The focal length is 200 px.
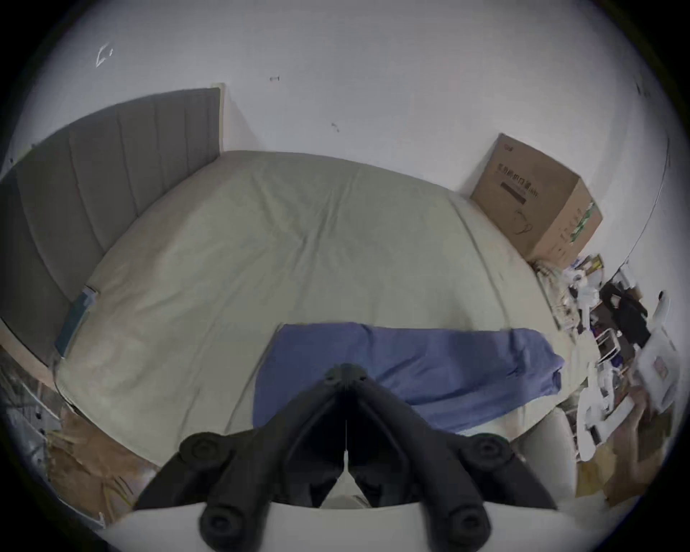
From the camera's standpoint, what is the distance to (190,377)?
0.20 meters

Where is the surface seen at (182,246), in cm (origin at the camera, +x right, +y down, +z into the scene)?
(-34.5, -6.4, 33.9)

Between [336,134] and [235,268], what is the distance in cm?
87.7

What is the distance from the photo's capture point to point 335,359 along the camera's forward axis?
267 millimetres

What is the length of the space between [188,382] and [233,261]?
229 millimetres

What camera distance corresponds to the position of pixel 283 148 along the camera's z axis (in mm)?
881

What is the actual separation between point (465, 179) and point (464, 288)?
0.97m

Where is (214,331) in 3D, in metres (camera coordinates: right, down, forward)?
(-0.191, 0.079, 0.251)

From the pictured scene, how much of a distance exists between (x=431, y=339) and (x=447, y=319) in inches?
2.82

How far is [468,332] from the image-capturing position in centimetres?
34.7

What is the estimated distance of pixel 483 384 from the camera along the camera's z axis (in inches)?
10.71

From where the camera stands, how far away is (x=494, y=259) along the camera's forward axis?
59.6cm

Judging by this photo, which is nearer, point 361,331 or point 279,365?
point 279,365

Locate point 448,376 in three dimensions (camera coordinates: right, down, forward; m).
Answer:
(0.166, 0.160, 0.278)

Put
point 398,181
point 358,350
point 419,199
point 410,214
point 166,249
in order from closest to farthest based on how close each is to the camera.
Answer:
1. point 358,350
2. point 166,249
3. point 410,214
4. point 419,199
5. point 398,181

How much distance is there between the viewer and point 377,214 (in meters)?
0.58

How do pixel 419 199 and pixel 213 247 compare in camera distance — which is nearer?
pixel 213 247

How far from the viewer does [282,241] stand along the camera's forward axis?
16.10 inches

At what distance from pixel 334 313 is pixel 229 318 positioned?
0.16 metres

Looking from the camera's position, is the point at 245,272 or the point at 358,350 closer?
the point at 358,350

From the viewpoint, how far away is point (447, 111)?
73.4 centimetres

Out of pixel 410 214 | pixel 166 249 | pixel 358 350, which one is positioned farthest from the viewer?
pixel 410 214

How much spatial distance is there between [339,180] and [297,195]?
22.8cm
